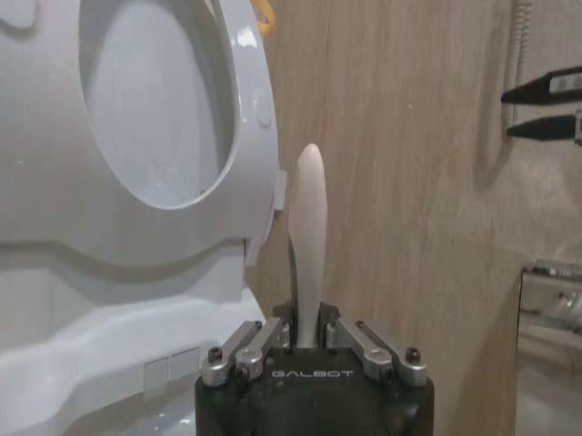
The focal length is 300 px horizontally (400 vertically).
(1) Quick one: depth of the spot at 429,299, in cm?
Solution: about 62.9 cm
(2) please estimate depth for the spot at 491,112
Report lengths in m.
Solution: about 0.559 m
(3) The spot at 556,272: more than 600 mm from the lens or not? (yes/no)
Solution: no
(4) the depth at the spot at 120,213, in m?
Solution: about 0.338 m
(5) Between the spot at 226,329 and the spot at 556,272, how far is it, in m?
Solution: about 0.505 m
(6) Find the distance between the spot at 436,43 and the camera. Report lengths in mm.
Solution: about 639 mm
